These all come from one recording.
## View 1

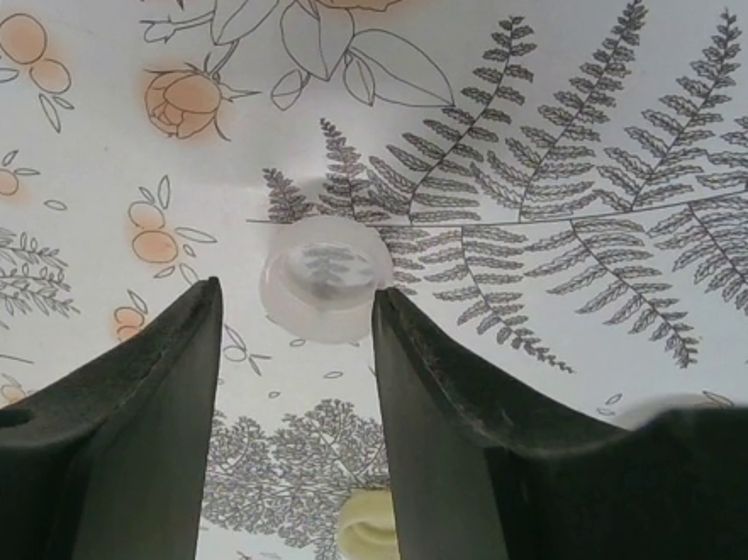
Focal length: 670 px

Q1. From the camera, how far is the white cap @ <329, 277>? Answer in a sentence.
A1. It's roughly 173 millimetres from the lens.

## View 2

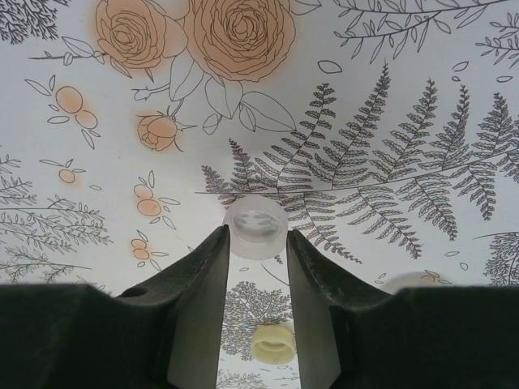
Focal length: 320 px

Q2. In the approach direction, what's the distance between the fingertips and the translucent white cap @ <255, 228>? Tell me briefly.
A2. 10 millimetres from the fingertips.

